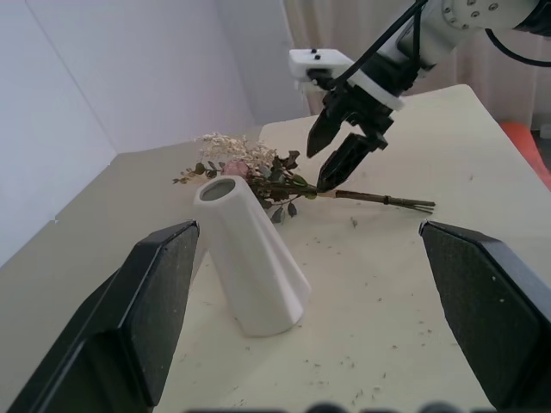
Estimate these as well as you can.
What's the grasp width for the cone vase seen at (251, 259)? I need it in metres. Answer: 0.062 metres
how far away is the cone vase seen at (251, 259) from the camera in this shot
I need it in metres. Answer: 0.278 metres
